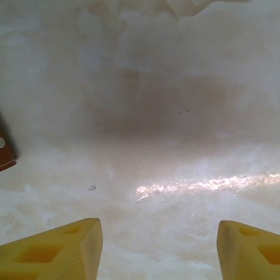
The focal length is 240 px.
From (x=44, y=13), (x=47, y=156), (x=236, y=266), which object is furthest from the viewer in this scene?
(x=47, y=156)

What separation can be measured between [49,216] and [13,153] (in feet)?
0.158

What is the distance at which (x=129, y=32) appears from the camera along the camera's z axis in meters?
0.124

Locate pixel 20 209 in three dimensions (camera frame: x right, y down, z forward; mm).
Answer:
(-82, 48, 169)

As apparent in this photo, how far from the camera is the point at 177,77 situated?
126 millimetres

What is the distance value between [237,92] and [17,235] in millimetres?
176

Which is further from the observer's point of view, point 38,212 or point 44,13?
point 38,212

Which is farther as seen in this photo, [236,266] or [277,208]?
[277,208]

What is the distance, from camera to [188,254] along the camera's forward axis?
0.156m

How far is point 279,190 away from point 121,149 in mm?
95

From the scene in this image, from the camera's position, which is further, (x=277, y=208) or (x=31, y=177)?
(x=31, y=177)

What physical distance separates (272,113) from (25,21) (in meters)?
0.141

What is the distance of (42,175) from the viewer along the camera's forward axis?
6.21 inches

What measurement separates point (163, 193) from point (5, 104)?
0.109 m

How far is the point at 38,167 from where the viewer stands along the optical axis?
0.515 feet

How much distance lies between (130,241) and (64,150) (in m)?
0.075

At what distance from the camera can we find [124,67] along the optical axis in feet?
0.426

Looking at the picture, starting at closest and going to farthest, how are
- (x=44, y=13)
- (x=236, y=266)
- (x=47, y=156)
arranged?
1. (x=236, y=266)
2. (x=44, y=13)
3. (x=47, y=156)

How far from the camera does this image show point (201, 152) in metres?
0.135

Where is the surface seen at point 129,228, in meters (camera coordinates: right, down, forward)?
(-0.006, 0.058, 0.158)

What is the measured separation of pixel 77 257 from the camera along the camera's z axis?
0.069 meters

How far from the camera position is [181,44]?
121 mm

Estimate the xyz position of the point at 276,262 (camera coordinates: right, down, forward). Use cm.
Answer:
(4.1, 3.7, 6.8)
